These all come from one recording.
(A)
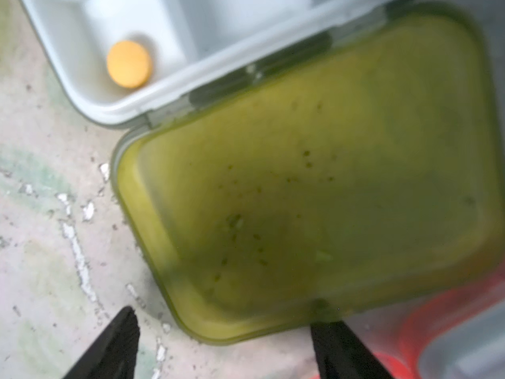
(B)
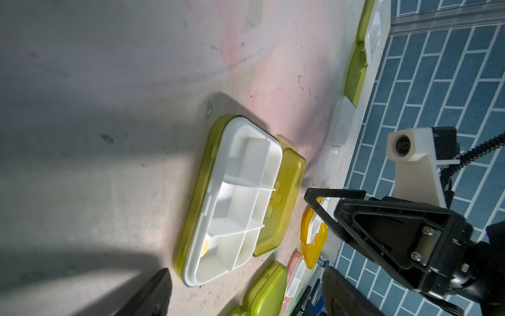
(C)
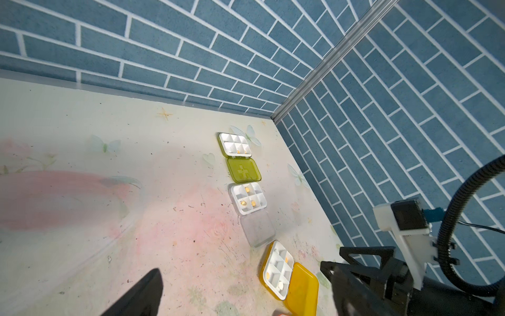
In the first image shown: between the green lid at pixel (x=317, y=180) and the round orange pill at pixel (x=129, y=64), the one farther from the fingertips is the round orange pill.
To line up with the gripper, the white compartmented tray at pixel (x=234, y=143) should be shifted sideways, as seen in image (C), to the right.
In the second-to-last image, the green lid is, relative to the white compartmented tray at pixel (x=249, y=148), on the right.
